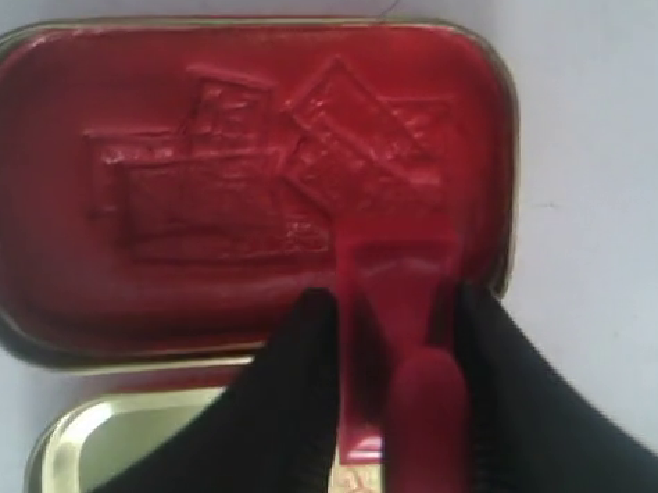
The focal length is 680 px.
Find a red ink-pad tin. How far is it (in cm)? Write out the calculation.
Position in the image: (158, 172)
Opposite edges: (227, 19), (246, 350)
Size in pixels = sqrt((246 - 227)^2 + (350 - 19)^2) = 332 px
Real size: about 8.7 cm
Distance from the camera = focal length * real size / size in pixels = 680 * 8.7 / 332 = 17.8 cm
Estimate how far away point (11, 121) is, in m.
0.17
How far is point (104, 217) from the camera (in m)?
0.18
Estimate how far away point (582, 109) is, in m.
0.20
